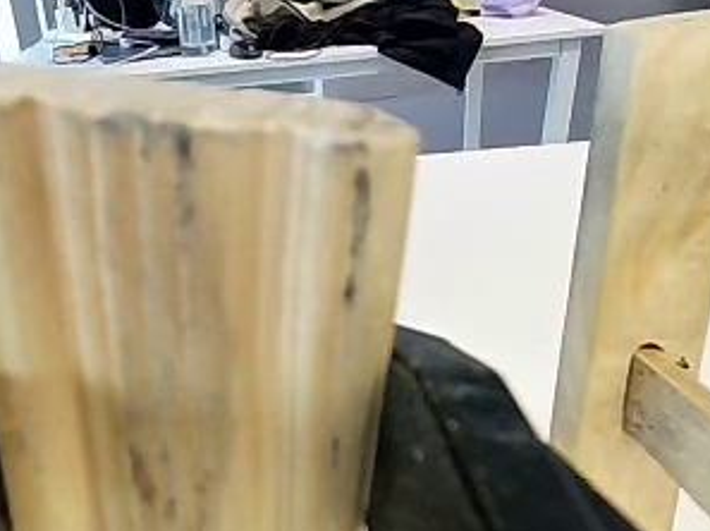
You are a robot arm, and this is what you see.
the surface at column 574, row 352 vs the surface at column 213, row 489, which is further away The surface at column 574, row 352.
